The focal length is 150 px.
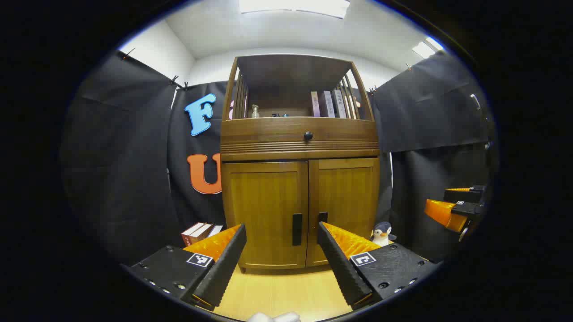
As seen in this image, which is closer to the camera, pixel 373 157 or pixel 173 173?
pixel 373 157

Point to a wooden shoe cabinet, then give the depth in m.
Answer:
(299, 147), 0.422 m

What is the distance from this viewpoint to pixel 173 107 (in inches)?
28.54

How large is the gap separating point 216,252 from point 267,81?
32.43 inches

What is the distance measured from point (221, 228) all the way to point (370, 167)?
64.4 cm

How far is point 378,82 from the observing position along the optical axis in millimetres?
1033

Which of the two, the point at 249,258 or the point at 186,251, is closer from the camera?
the point at 186,251

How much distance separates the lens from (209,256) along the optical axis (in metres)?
0.07

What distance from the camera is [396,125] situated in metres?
0.85

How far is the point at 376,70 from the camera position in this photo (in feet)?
3.42

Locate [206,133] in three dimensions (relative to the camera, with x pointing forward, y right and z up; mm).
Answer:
(803, -517, 209)

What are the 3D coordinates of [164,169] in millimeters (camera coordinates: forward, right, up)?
(644, -765, -54)

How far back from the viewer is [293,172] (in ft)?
1.38

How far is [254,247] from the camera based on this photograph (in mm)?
416

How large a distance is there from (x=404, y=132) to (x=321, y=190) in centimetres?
92.6

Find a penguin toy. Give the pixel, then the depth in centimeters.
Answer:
[382,233], 51.6 centimeters

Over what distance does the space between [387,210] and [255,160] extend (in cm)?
124.8

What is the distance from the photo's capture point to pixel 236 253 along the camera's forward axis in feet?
0.33

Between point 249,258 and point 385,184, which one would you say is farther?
point 385,184
